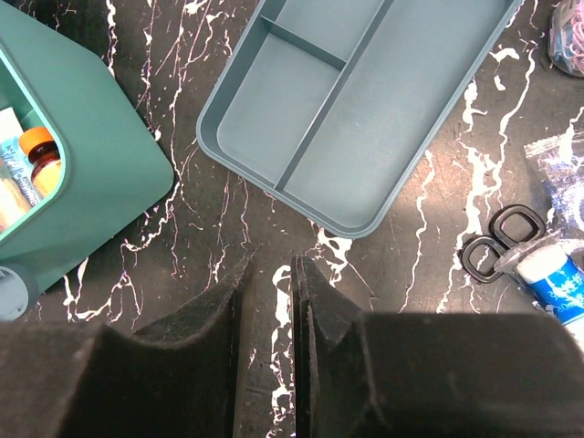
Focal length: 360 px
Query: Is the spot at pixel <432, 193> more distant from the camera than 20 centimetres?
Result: Yes.
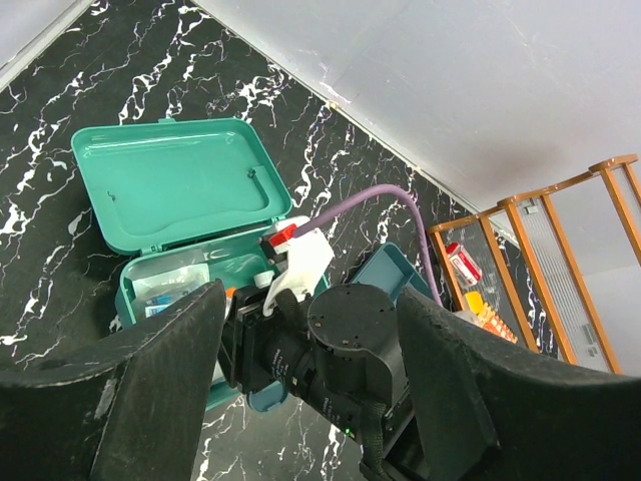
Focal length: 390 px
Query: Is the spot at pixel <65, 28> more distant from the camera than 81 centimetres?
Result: No.
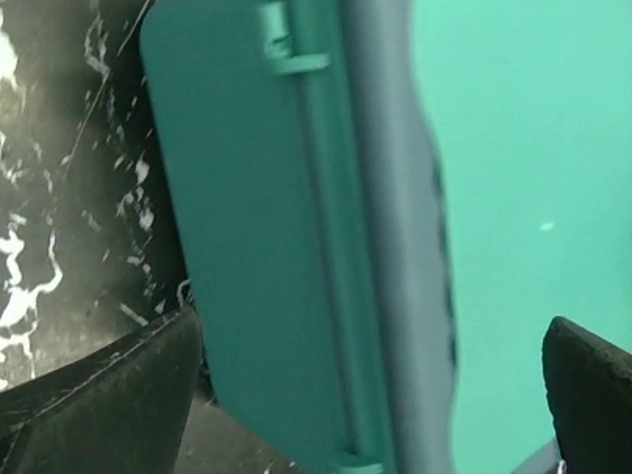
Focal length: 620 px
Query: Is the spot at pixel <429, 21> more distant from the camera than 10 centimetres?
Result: Yes.
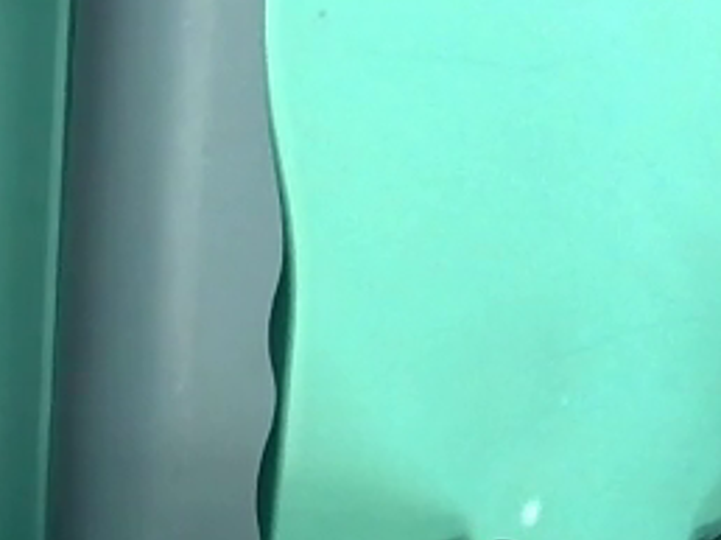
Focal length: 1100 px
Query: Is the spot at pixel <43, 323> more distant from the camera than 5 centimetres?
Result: Yes.
